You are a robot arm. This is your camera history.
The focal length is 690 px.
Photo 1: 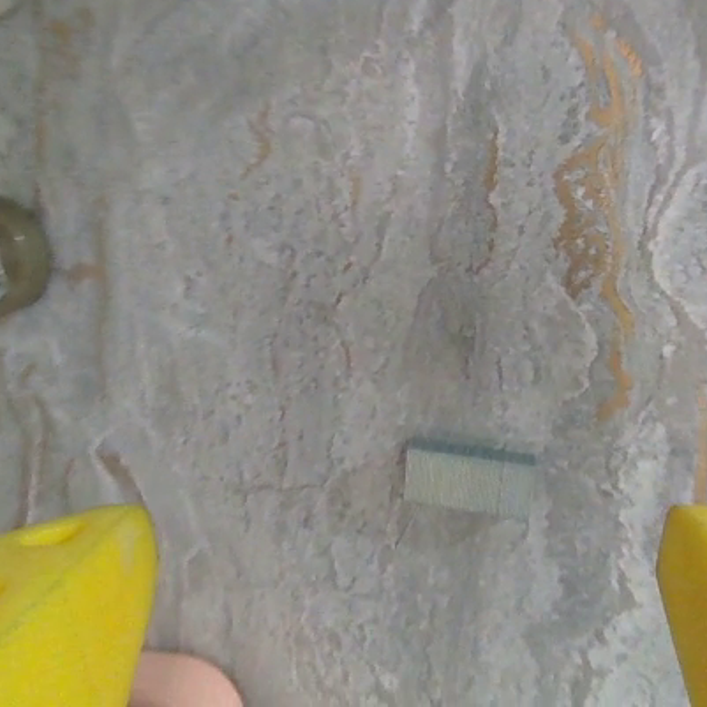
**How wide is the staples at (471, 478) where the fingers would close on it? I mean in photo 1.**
14mm

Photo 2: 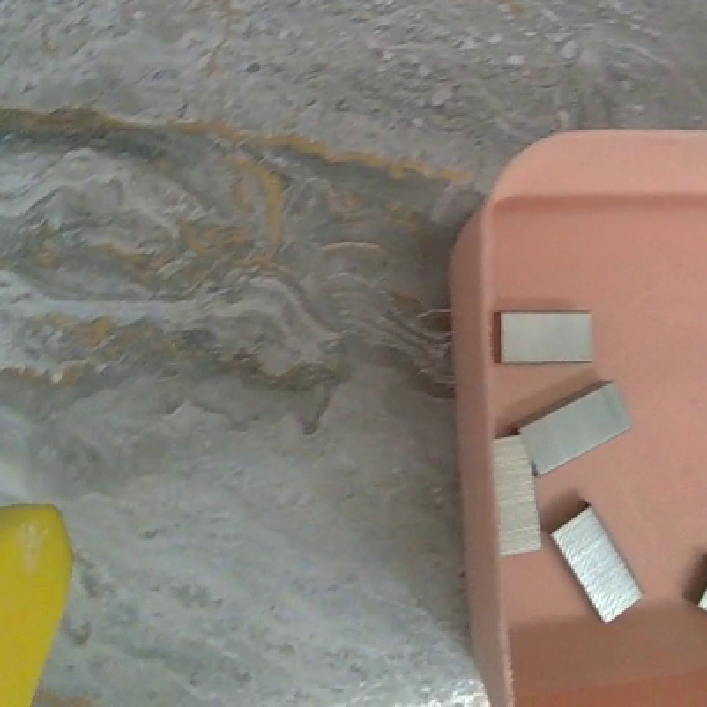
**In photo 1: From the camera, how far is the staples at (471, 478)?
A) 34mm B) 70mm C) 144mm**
C

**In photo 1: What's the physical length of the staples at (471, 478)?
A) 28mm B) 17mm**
A

